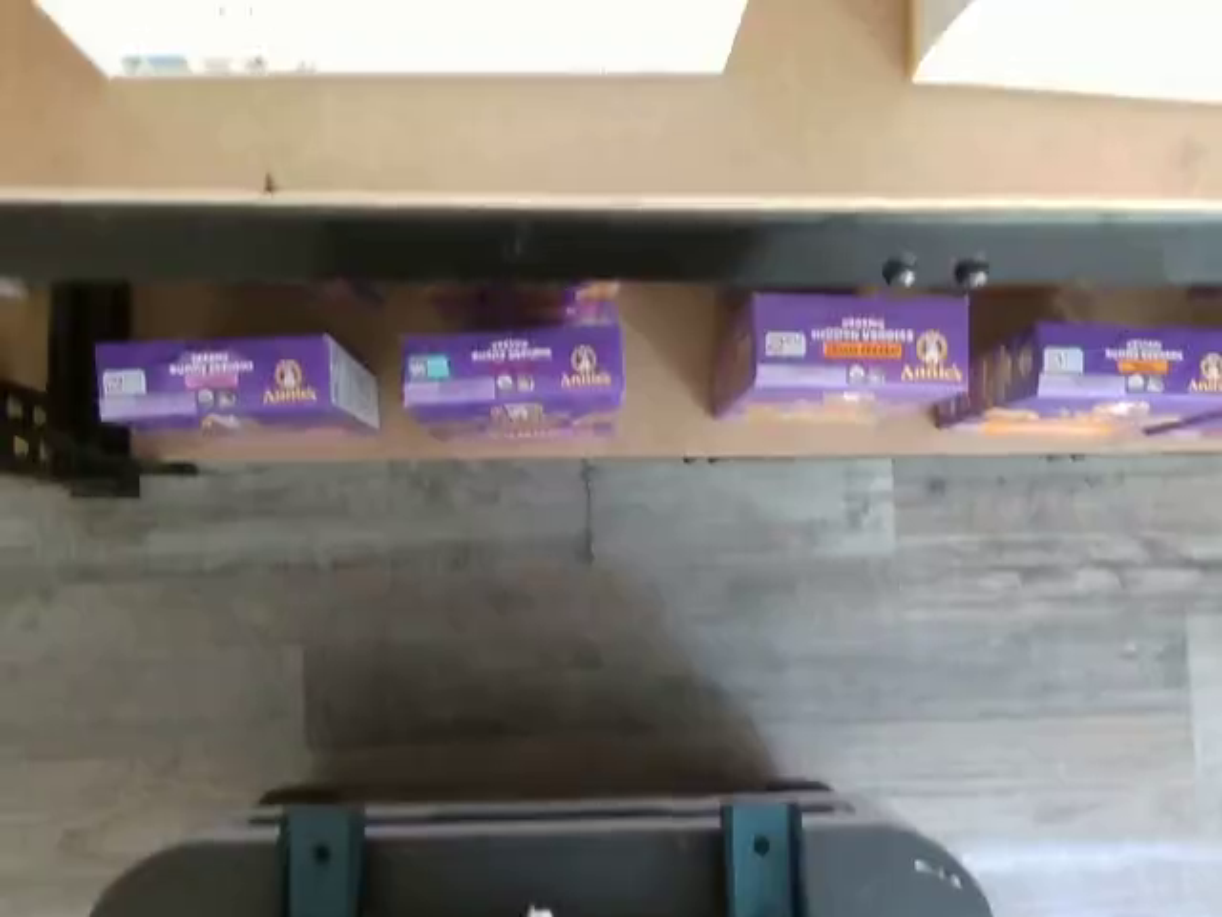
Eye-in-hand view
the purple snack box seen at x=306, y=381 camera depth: 0.709m
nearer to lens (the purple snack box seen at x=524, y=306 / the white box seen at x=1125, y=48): the white box
